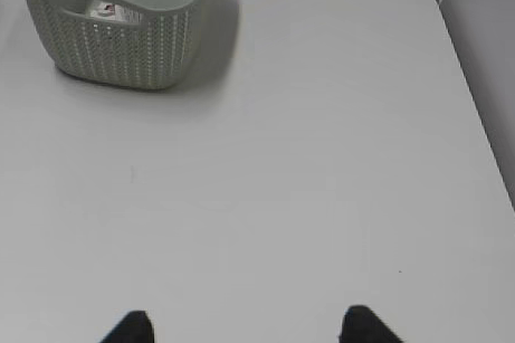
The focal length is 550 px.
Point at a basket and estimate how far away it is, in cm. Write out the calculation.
Pixel: (139, 43)
Edges: (40, 37), (199, 37)
Apparent size = 199 - 40 = 159 px
True size ≈ 13.2 cm
Distance = focal length × true size / apparent size = 550 × 13.2 / 159 = 45.7 cm
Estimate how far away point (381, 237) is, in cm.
43.1
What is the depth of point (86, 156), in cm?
44.3
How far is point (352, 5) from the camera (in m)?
0.627
